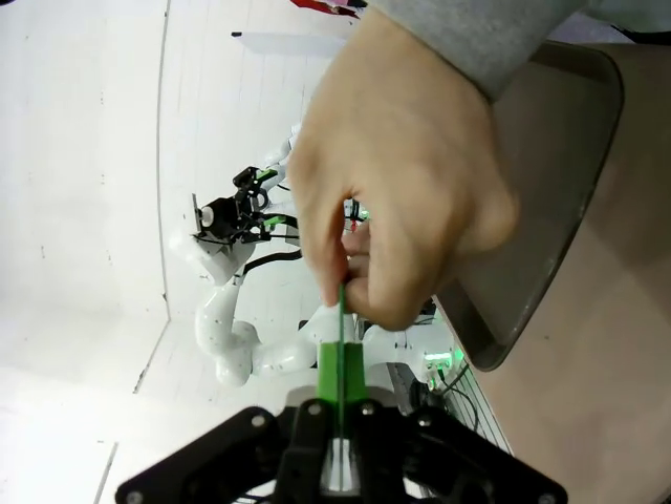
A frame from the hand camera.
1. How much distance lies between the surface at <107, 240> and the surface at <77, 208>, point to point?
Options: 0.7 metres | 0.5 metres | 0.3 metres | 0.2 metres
0.5 metres
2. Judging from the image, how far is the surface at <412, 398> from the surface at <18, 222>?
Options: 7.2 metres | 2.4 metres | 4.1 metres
4.1 metres
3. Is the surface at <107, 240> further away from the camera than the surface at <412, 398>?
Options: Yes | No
Yes
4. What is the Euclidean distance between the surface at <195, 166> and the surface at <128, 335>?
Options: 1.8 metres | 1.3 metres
1.8 metres
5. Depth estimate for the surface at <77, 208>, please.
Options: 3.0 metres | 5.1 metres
3.0 metres
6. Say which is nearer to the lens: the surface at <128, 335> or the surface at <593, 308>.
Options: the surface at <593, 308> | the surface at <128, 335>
the surface at <593, 308>
